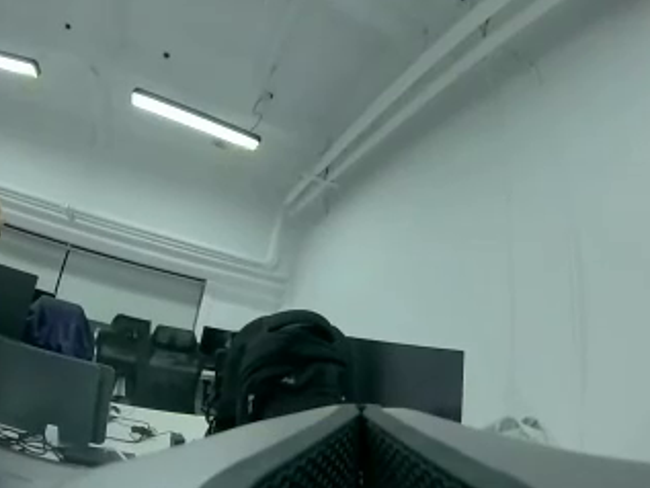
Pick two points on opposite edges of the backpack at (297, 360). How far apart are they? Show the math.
Physical span ≈ 31.1 cm
Opposite edges: (216, 379), (350, 349)
Span in pixels = √((350 − 216)² + (379 − 349)²) = 137 px
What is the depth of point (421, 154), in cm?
211.9
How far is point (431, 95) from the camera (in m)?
1.74
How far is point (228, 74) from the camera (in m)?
2.38
